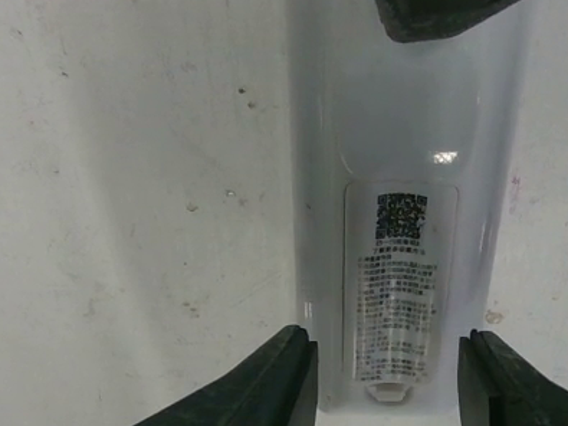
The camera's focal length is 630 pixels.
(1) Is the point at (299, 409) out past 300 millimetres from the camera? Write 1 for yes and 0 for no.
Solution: 0
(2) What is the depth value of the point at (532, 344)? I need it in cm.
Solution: around 17.7 centimetres
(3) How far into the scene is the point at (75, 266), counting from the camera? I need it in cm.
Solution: around 18.1 centimetres
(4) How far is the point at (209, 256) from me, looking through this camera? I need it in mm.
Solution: around 174 millimetres
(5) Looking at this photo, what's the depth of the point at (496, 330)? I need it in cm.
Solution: around 17.5 centimetres
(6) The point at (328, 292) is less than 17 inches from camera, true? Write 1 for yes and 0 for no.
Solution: 1
